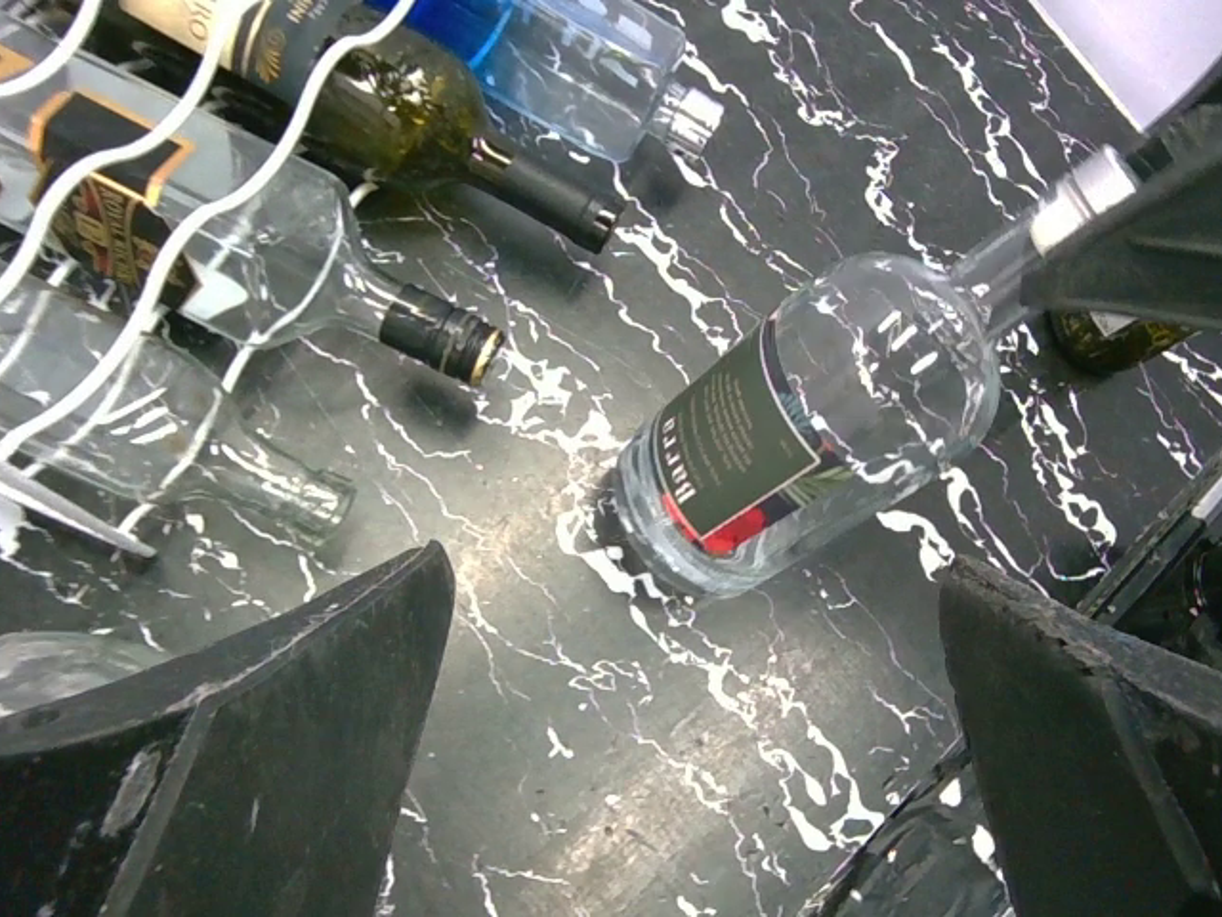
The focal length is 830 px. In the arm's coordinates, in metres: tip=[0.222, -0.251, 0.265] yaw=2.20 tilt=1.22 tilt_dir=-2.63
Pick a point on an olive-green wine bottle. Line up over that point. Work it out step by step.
Olive-green wine bottle: at (403, 134)
Spot straight below the gripper: (520, 674)
Offset right in the picture: about -0.075 m
Offset up in the picture: about 0.229 m
Picture right, in the arm's axes = (cos(yaw), sin(yaw)) = (cos(2.20), sin(2.20)) = (-0.589, 0.808)
Picture up, in the arm's axes = (-sin(yaw), cos(yaw)) = (-0.808, -0.589)
Move = offset right * picture right + offset up * picture up = -0.075 * (-0.589, 0.808) + 0.229 * (-0.808, -0.589) = (-0.141, -0.195) m
Goal = tip + move = (0.222, -0.251) + (-0.141, -0.195) = (0.081, -0.446) m
Distance to move = sqrt((-0.141)^2 + (-0.195)^2) = 0.241 m
Already lined up (within 0.02 m)? 0.241 >= 0.02, so no
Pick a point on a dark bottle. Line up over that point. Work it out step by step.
Dark bottle: at (1106, 342)
Spot straight below the gripper: (520, 674)
Offset right in the picture: about 0.334 m
Offset up in the picture: about 0.201 m
Picture right, in the arm's axes = (cos(yaw), sin(yaw)) = (cos(2.20), sin(2.20)) = (-0.589, 0.808)
Picture up, in the arm's axes = (-sin(yaw), cos(yaw)) = (-0.808, -0.589)
Move = offset right * picture right + offset up * picture up = 0.334 * (-0.589, 0.808) + 0.201 * (-0.808, -0.589) = (-0.359, 0.151) m
Goal = tip + move = (0.222, -0.251) + (-0.359, 0.151) = (-0.137, -0.100) m
Distance to move = sqrt((-0.359)^2 + 0.151^2) = 0.389 m
Already lined up (within 0.02 m)? 0.389 >= 0.02, so no
